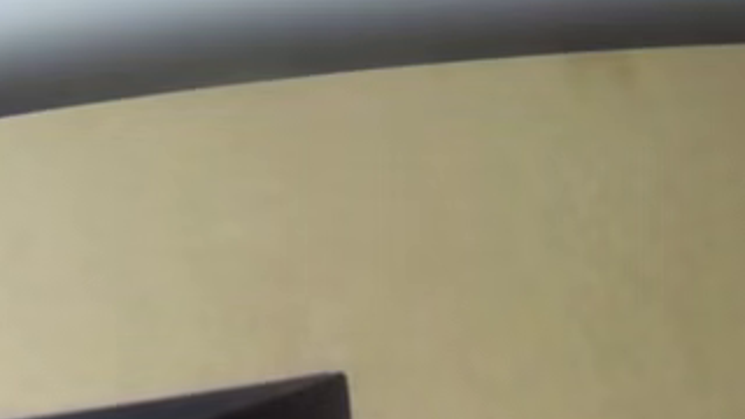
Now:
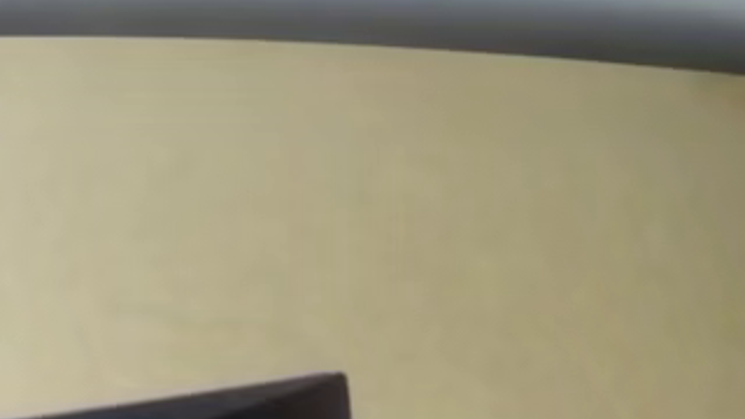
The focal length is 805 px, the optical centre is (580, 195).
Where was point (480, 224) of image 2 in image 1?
[322, 267]
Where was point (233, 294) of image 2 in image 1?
[76, 380]
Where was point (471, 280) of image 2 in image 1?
[316, 331]
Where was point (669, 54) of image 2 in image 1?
[560, 30]
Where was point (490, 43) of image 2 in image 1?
[362, 50]
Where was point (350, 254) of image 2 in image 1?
[187, 321]
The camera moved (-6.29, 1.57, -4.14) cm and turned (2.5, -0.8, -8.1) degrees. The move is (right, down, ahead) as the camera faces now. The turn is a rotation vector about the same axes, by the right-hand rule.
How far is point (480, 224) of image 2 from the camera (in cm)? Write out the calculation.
In image 1: (322, 267)
Lens distortion: too large to triangulate
Depth by eye: about 36.9 cm
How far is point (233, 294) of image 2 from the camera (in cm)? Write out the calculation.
In image 1: (76, 380)
Lens distortion: too large to triangulate
Depth by eye: about 31.2 cm
